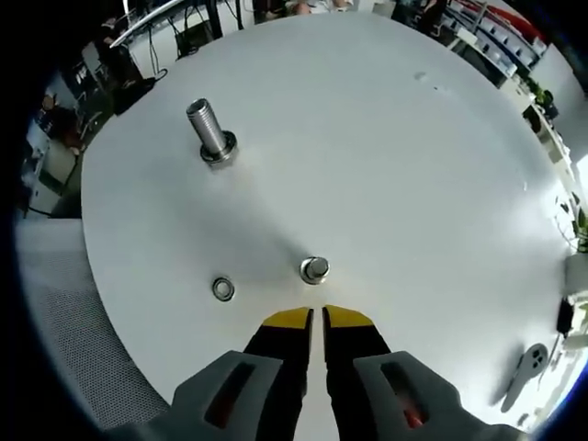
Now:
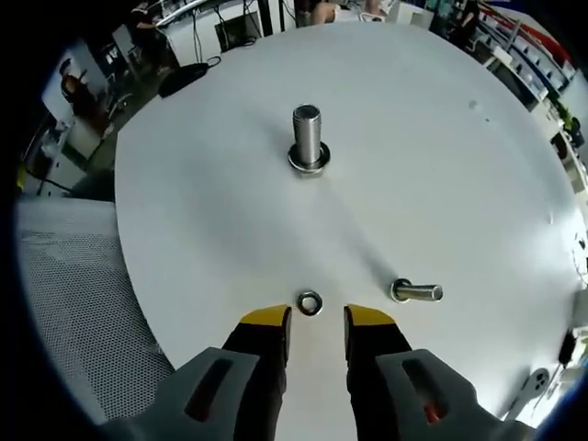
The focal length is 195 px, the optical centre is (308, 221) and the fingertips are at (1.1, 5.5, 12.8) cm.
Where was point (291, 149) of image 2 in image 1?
[202, 143]
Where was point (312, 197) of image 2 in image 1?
[225, 184]
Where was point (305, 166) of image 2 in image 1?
[214, 156]
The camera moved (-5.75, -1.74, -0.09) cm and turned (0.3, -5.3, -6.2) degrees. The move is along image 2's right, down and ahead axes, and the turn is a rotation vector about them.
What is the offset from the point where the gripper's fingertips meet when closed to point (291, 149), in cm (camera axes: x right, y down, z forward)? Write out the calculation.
Match in image 1: (202, 143)
Lens distortion: too large to triangulate
Depth by eye: about 15.8 cm
Right of the camera: about -1.4 cm
Down from the camera: about -6.2 cm
From the fingertips = (right, down, depth) - fingertips = (-1.4, -6.2, 15.8) - (1.1, 5.5, 12.8) = (-2.5, -11.7, 3.0) cm
Between the fingers? no
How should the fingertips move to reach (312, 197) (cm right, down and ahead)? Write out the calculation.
Match in image 1: (225, 184)
Lens distortion: too large to triangulate
Depth by eye: about 16.5 cm
Right of the camera = (x - centre x) * depth / focal length = (312 - 308) * 16.5 / 195 = 0.3 cm
Down from the camera = (y - centre y) * depth / focal length = (197 - 221) * 16.5 / 195 = -2.0 cm
From the fingertips = (right, down, depth) - fingertips = (0.3, -2.0, 16.5) - (1.1, 5.5, 12.8) = (-0.8, -7.5, 3.7) cm
Between the fingers? no
